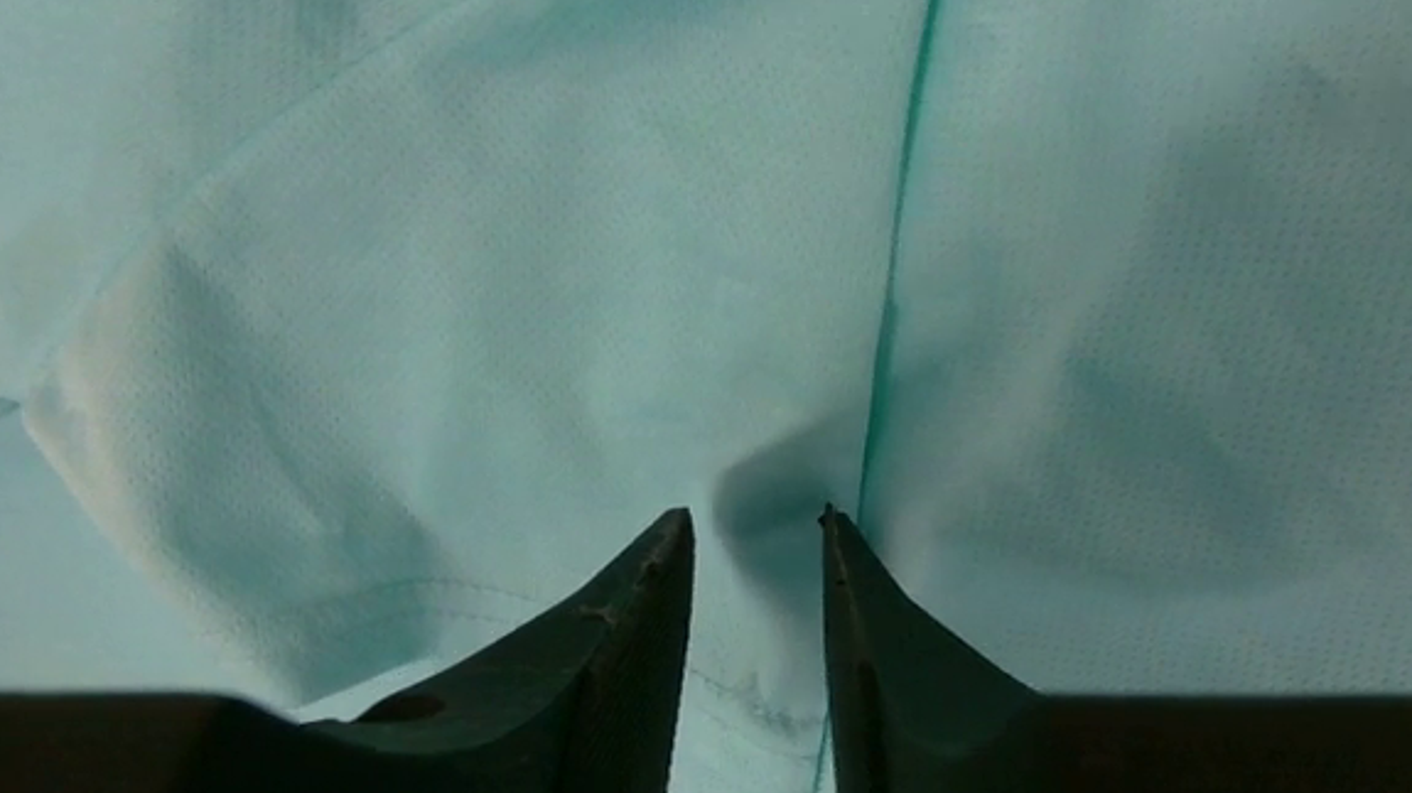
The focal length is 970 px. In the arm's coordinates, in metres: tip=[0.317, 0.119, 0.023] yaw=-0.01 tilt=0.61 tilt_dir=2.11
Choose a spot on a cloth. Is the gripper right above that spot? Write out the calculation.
Cloth: at (477, 271)
Where the gripper would land: (764, 523)
Gap right in the picture ≈ -0.051 m
Gap up in the picture ≈ 0.035 m
Picture right, in the arm's axes = (cos(yaw), sin(yaw)) = (cos(-0.01), sin(-0.01)) = (1.000, -0.010)
Picture up, in the arm's axes = (-sin(yaw), cos(yaw)) = (0.010, 1.000)
Move = gap right × picture right + gap up × picture up = -0.051 × (1.000, -0.010) + 0.035 × (0.010, 1.000) = (-0.051, 0.036) m
Target = tip + move = (0.317, 0.119) + (-0.051, 0.036) = (0.266, 0.155) m
Length of the move = √((-0.051)² + 0.036²) = 0.062 m
Lined up (within 0.02 m)? 0.062 ≥ 0.02, so no
